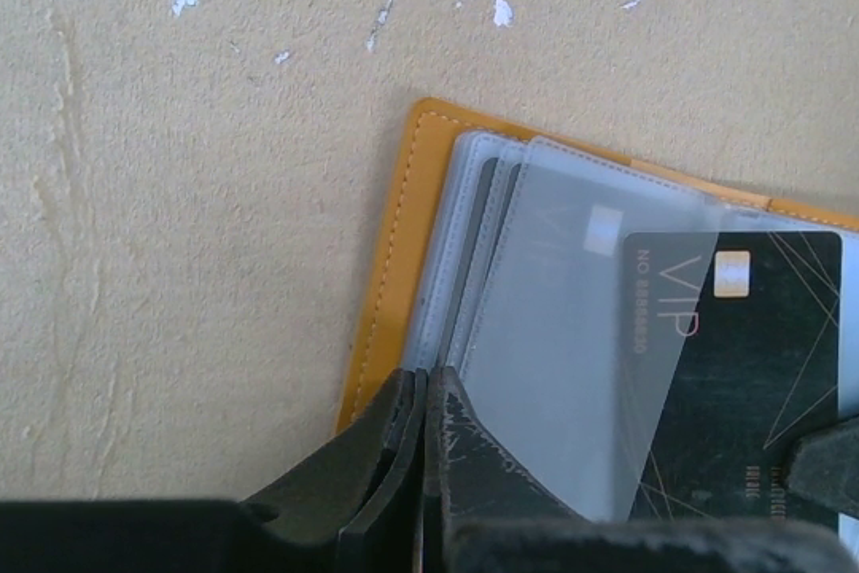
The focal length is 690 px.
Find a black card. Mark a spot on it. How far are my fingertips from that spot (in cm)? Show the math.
Where the fingertips would meet: at (425, 385), depth ≈ 14.8 cm
Black card: at (735, 306), depth ≈ 16.5 cm
Ahead = object depth − fingertip depth = 16.5 − 14.8 = 1.7 cm
Right of the fingertips ≈ 7.4 cm
Down from the fingertips ≈ -1.6 cm
Straight-line distance = √(ahead² + right² + down²) = √(1.7² + 7.4² + (-1.6)²) = 7.8 cm
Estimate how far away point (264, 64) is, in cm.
14.6
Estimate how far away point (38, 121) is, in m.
0.132
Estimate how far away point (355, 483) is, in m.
0.082
